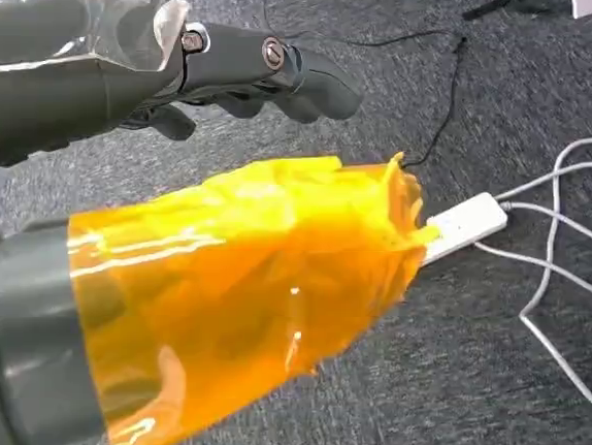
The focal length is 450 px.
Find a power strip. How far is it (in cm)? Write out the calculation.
Location: (472, 220)
Edges: (450, 209), (467, 244)
Apparent span = √((467 - 450)² + (244 - 209)²) = 39 px
Actual span ≈ 6.8 cm
Distance from the camera = focal length × actual span / apparent span = 450 × 6.8 / 39 = 78.5 cm
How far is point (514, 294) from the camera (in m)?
0.700
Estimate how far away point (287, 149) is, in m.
1.042
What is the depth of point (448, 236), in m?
0.759
